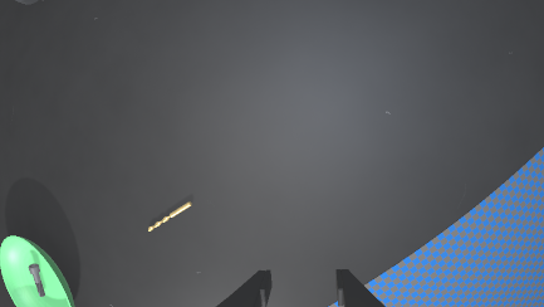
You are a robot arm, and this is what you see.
[INFO] the bowl at <24, 290> / the spot at <240, 89> distance: 407 mm
[INFO] measured depth of the spot at <96, 279>: 304 mm
[INFO] larger camera distance the spot at <191, 97> or the bowl at <24, 290>: The bowl at <24, 290>
[INFO] foreground pick, the spot at <372, 108> vs the spot at <68, 152>: The spot at <372, 108>
[INFO] distance camera to the spot at <425, 277>: 1184 mm
